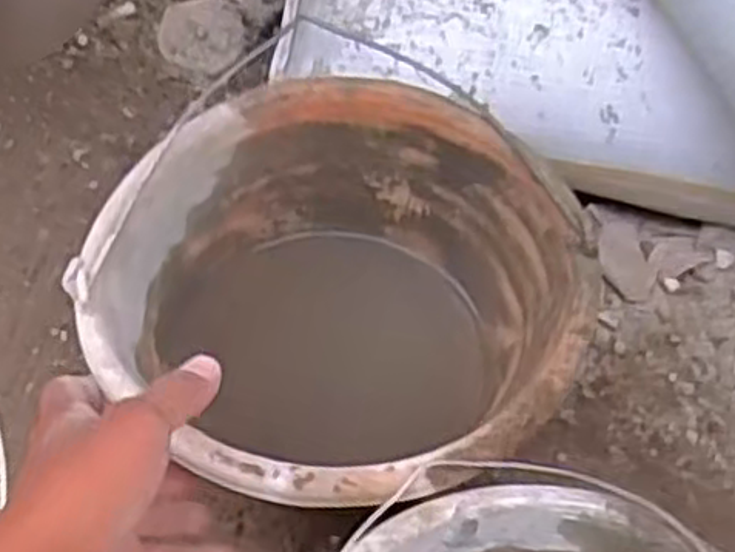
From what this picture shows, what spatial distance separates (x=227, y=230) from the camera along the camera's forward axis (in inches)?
23.62

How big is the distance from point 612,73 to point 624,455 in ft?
0.754

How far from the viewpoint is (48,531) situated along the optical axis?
0.352 meters

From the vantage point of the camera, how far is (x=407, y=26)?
64.8 cm

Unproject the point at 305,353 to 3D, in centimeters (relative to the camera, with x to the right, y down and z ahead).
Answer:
(-3.9, 4.9, 64.5)

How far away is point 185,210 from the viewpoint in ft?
1.837

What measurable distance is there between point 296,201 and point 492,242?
4.58 inches

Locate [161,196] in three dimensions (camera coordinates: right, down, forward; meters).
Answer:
(-0.108, -0.041, 0.533)

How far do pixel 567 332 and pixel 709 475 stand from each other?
7.80 inches

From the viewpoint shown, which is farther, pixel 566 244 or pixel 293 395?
pixel 293 395

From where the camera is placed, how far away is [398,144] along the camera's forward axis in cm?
57.9

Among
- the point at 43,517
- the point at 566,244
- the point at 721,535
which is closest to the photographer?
the point at 43,517

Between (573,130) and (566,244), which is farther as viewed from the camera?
(573,130)

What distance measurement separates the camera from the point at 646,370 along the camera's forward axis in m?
0.664

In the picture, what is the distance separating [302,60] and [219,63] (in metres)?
0.090

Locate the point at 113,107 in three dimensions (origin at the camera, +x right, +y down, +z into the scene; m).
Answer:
(-0.181, -0.120, 0.728)

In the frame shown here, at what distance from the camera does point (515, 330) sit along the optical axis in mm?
578

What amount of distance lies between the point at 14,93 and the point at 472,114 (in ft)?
1.162

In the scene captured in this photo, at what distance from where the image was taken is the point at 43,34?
2.408 ft

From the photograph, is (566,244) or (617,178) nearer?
(566,244)

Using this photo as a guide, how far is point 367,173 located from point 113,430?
26.1cm

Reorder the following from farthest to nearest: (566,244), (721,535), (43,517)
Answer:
(721,535)
(566,244)
(43,517)

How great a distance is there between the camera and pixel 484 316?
60.6 cm
